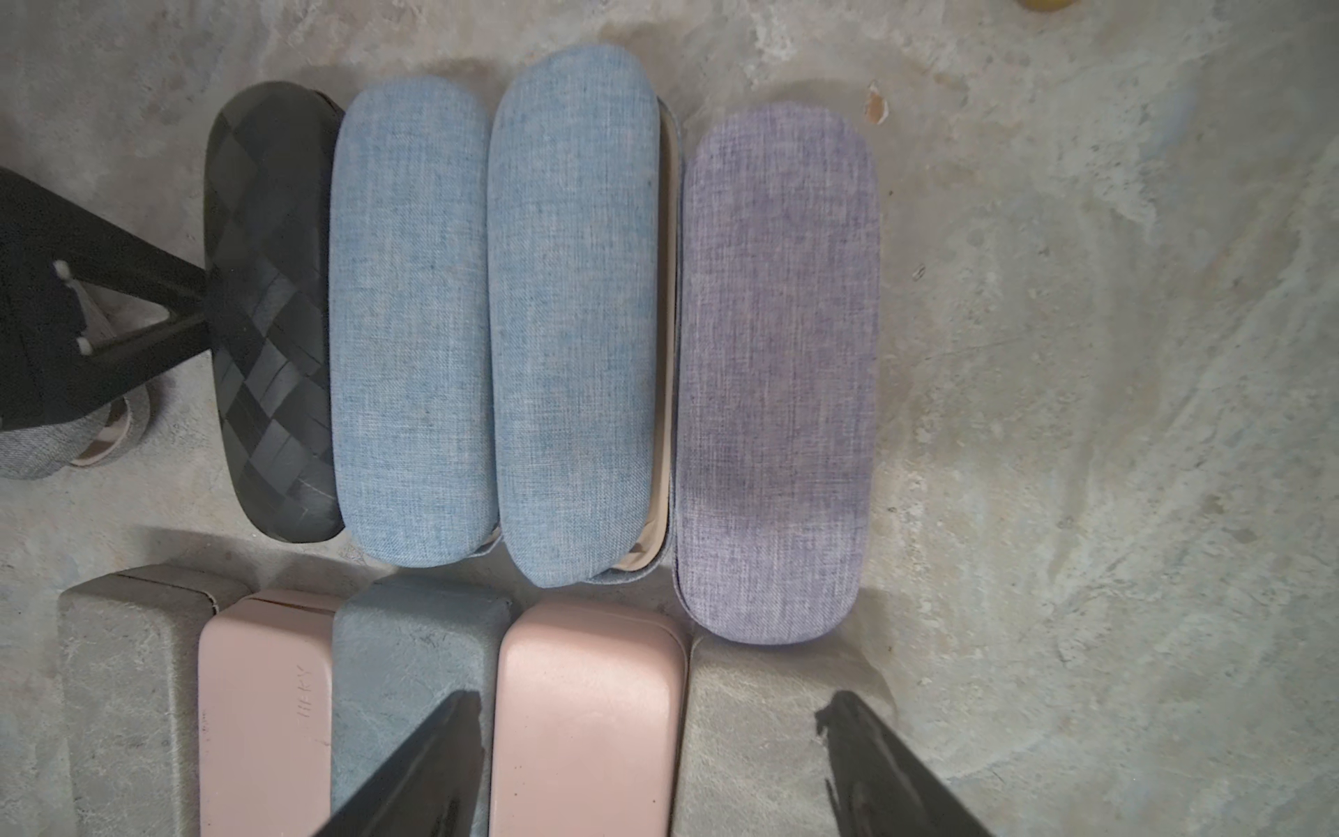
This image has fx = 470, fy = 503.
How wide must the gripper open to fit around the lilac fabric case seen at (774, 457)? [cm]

5.8

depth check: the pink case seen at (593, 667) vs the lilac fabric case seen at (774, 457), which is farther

pink case

